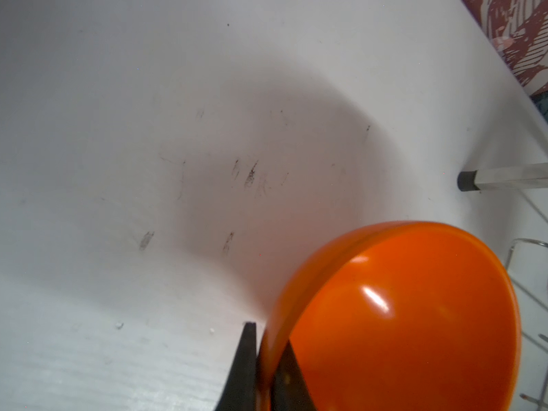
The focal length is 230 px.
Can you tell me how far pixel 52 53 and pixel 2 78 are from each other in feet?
0.07

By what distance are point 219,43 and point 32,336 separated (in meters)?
0.15

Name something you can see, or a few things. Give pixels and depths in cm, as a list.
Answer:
- orange bowl (397,320): 13.5 cm

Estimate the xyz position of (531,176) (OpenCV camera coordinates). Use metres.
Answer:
(0.176, -0.018, 0.167)

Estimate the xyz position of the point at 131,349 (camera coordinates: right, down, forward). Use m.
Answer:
(-0.068, 0.064, 0.107)

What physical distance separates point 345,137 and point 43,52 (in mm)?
158

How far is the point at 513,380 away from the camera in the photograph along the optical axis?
0.12 m

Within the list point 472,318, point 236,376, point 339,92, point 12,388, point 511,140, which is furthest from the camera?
point 511,140

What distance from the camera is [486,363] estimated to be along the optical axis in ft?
0.41

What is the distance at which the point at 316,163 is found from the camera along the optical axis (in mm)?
146

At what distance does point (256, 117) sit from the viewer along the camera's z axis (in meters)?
0.13

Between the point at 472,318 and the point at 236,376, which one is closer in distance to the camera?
the point at 236,376

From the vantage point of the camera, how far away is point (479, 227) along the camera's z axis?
0.22 m

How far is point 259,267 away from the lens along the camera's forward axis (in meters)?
0.13

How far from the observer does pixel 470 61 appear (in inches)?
8.23

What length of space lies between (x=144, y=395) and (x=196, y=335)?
33mm

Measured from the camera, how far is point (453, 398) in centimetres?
12.5

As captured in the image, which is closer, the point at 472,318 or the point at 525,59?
the point at 472,318
